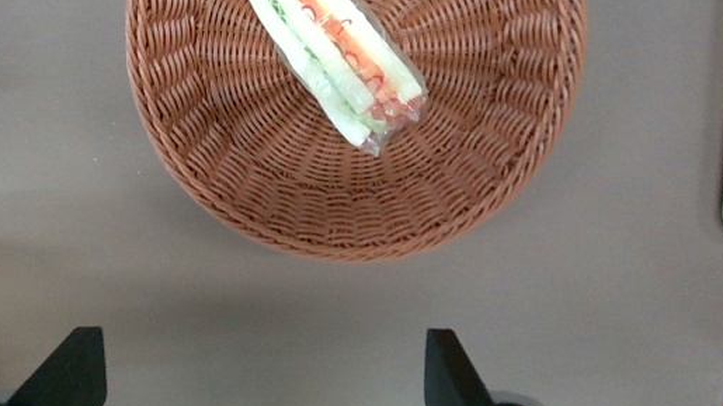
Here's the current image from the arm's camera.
Query: For the next grasp on the round reddish-brown woven wicker basket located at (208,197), shift left or shift right?
Result: left
Query: Range to the round reddish-brown woven wicker basket? [mm]
Result: around 385 millimeters
